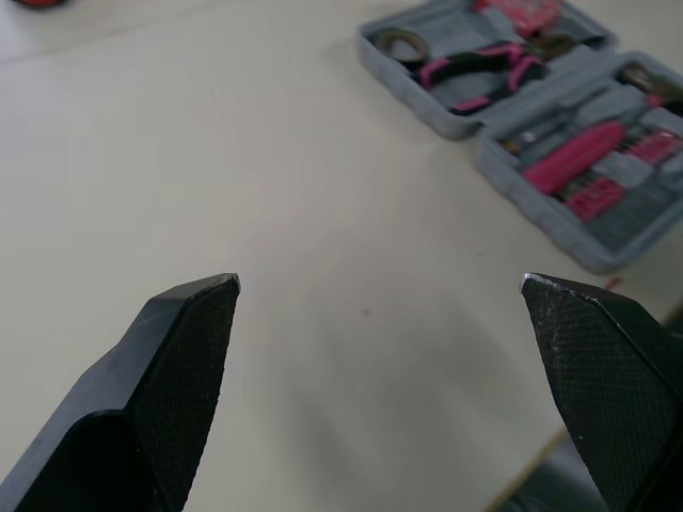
Q: Depth to the spot at x=623, y=120, please. Measure in meters. No need to be exact.
A: approximately 0.31 m
Q: what's the real distance the spot at x=601, y=248 to the spot at x=457, y=109
Measure in meters. No need to be exact.
A: approximately 0.13 m
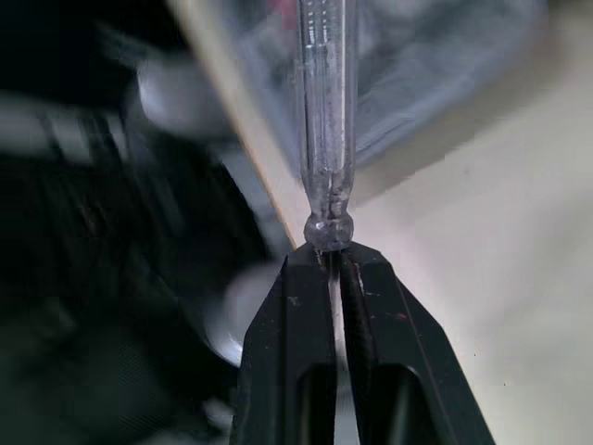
Q: Depth to the spot at x=483, y=189, please. Measure in meters. No need to be exact.
A: approximately 0.15 m
Q: what's the real distance the spot at x=481, y=212 to the spot at x=456, y=51
Measure in meters. No need to be exact.
A: approximately 0.07 m
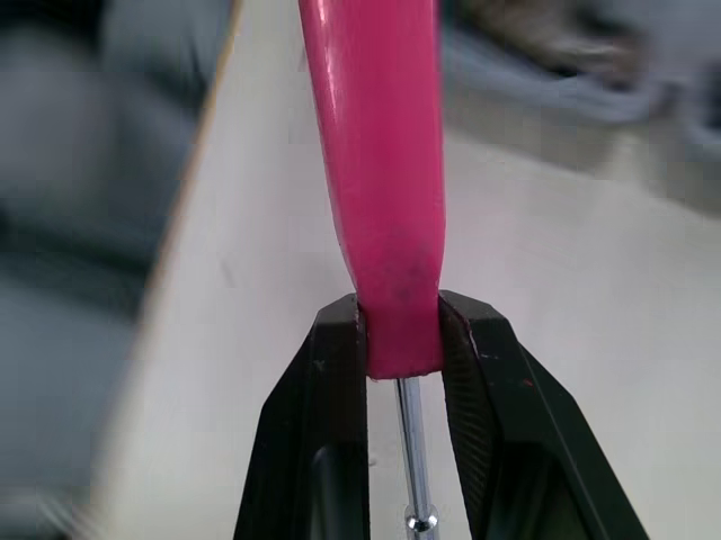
Q: Depth to the spot at x=610, y=204, please. Measure in meters. No need to be exact.
A: approximately 0.16 m
Q: what's the real distance the spot at x=348, y=57 to the spot at x=194, y=258
Measure in meters. No need to be exact.
A: approximately 0.12 m
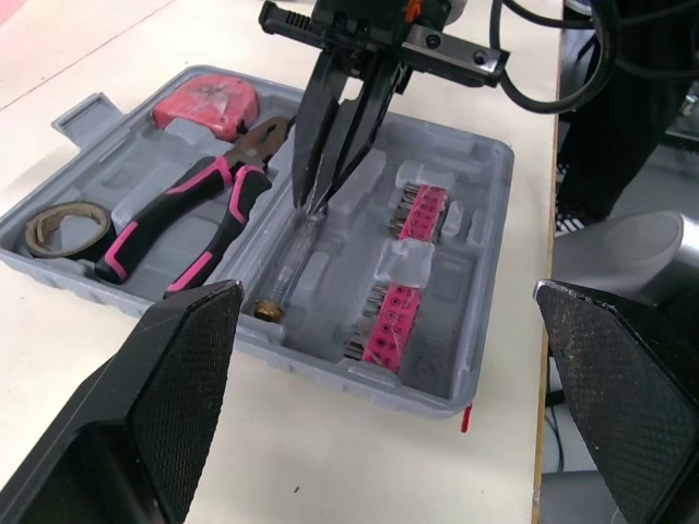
Q: Depth to the spot at x=283, y=302, please. Measure in meters. No need to be exact.
A: approximately 0.22 m
Q: what's the real distance the spot at x=422, y=120 to the spot at x=397, y=495
Measure in meters. No need to be exact.
A: approximately 0.24 m
